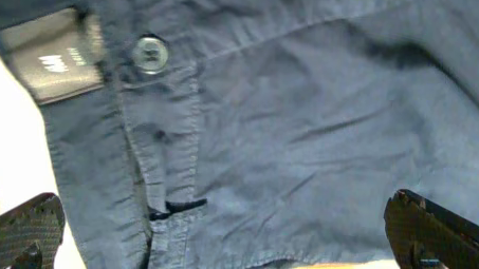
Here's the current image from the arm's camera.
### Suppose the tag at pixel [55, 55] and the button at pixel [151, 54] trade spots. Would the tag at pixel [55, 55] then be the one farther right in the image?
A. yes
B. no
A

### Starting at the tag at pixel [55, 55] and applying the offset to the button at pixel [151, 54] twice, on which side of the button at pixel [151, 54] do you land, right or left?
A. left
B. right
B

